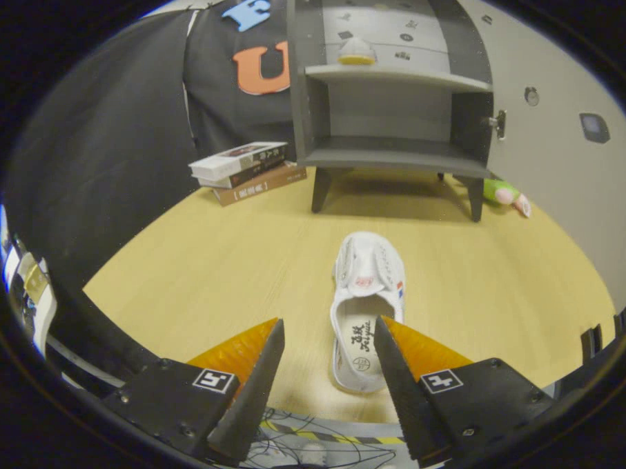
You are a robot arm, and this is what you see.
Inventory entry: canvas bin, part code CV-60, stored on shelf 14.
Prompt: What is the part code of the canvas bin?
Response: CV-60

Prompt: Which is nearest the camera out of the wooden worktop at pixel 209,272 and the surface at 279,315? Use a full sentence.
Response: For the wooden worktop at pixel 209,272 versus the surface at 279,315, closer to the camera is the surface at 279,315.

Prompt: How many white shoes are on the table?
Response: One

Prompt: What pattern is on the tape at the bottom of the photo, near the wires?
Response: Yellow and black stripes

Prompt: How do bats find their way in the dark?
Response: Many bats make high-pitched sounds and listen for the echoes.

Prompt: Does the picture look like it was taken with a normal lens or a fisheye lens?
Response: A fisheye lens

